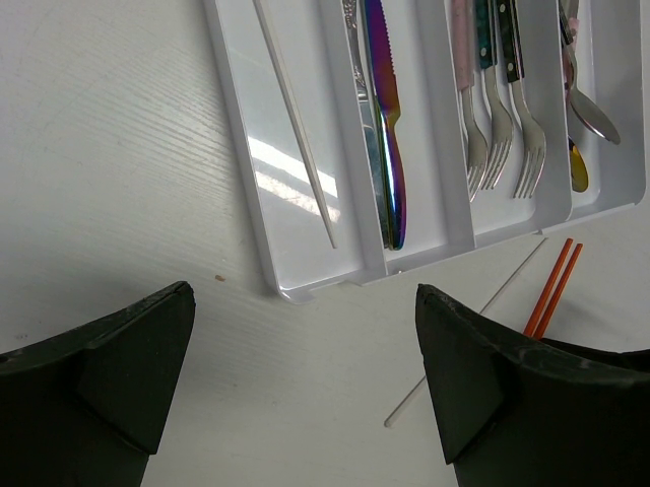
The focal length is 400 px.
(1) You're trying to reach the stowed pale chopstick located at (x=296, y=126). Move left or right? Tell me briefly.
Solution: My answer: left.
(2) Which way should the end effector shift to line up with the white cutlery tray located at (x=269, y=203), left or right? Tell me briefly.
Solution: Left, judging by the image.
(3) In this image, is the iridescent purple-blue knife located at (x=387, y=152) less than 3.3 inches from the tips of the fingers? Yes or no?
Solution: No.
